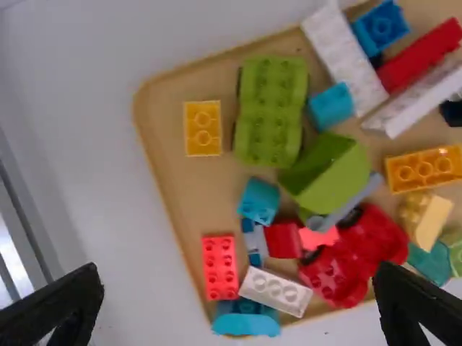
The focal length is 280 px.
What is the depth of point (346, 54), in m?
0.234
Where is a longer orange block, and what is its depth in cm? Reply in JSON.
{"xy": [424, 168], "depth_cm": 24.1}
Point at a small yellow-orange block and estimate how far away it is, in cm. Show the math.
Position in the image: (203, 128)
Edge pixels: (201, 101), (204, 156)
Span in pixels = √((204 − 201)² + (156 − 101)²) = 55 px
Real span ≈ 4.8 cm
Distance = focal length × real span ÷ span in pixels = 280 × 4.8 ÷ 55 = 24.4 cm
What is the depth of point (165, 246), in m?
0.285
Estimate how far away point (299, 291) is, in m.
0.265
